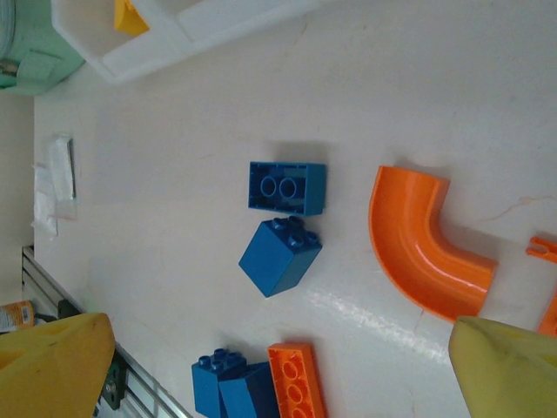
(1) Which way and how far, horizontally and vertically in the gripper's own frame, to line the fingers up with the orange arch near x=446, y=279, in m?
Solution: The gripper should go 0.082 m to the right and 0.035 m down.
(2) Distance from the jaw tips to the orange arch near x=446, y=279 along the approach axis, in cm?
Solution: The orange arch near x=446, y=279 is 6.7 cm ahead.
